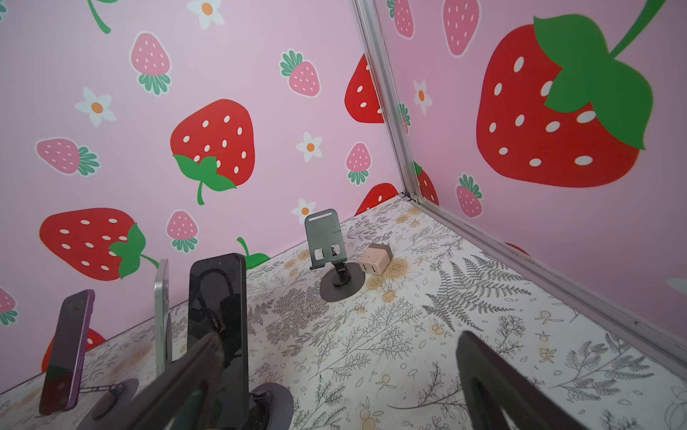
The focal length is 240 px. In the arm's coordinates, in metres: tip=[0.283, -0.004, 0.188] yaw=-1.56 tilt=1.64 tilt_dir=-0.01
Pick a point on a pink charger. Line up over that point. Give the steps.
Pink charger: pixel (375, 259)
Spot straight below the gripper: below the picture
Gap right in the picture ~ 0.007 m
Gap up in the picture ~ 0.261 m
Picture right, in the arm's axes = (cos(yaw), sin(yaw)) = (cos(-1.56), sin(-1.56)) = (0.011, -1.000)
Picture up, in the arm's axes = (-sin(yaw), cos(yaw)) = (1.000, 0.011)
Move = gap right * picture right + gap up * picture up = 0.007 * (0.011, -1.000) + 0.261 * (1.000, 0.011) = (0.261, -0.004) m
New position = tip + move = (0.283, -0.004) + (0.261, -0.004) = (0.544, -0.008) m
Length of the move = sqrt(0.261**2 + (-0.004)**2) = 0.261 m
Already lined up (within 0.02 m)? 0.261 >= 0.02, so no
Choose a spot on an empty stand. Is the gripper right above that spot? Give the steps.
Empty stand: pixel (326, 242)
Spot straight below the gripper: below the picture
Gap right in the picture ~ -0.056 m
Gap up in the picture ~ 0.268 m
Picture right, in the arm's axes = (cos(yaw), sin(yaw)) = (cos(-1.56), sin(-1.56)) = (0.011, -1.000)
Picture up, in the arm's axes = (-sin(yaw), cos(yaw)) = (1.000, 0.011)
Move = gap right * picture right + gap up * picture up = -0.056 * (0.011, -1.000) + 0.268 * (1.000, 0.011) = (0.267, 0.059) m
New position = tip + move = (0.283, -0.004) + (0.267, 0.059) = (0.550, 0.055) m
Length of the move = sqrt(0.267**2 + 0.059**2) = 0.273 m
Lined up (within 0.02 m)? 0.273 >= 0.02, so no
